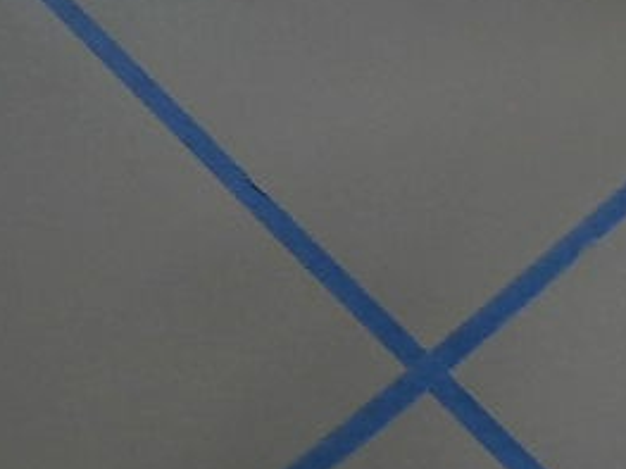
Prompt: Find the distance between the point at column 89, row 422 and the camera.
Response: Roughly 13.8 in

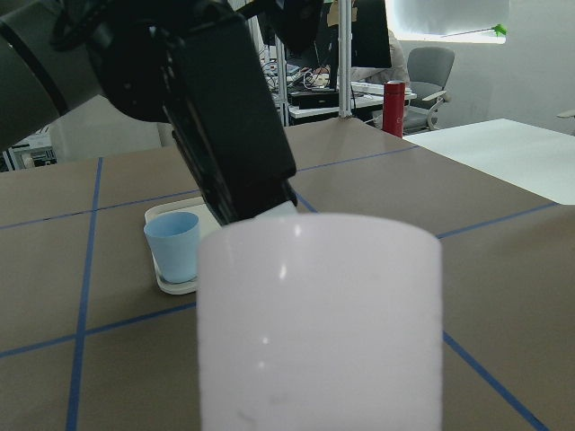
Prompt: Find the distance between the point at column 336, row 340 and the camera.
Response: Roughly 4.7 in

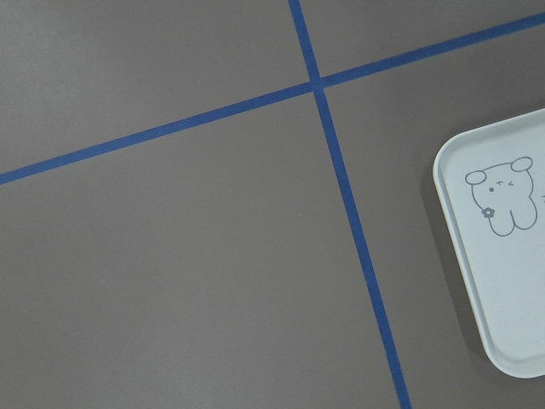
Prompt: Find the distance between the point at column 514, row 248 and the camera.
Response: Roughly 13.7 in

